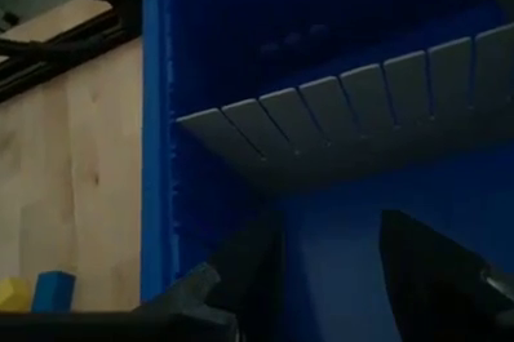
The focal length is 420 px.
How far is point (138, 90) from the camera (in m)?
0.640
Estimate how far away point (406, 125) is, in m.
0.335
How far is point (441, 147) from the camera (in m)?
0.371
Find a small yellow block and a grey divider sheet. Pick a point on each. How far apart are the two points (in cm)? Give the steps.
Small yellow block: at (9, 289), depth ≈ 50.6 cm
Grey divider sheet: at (342, 128), depth ≈ 32.5 cm
Offset across the image ≈ 42.5 cm
Depth offset = 50.6 − 32.5 = 18.1 cm
Total distance = √(offset across the image² + depth offset²) = √(42.5² + 18.1²) = 46.2 cm
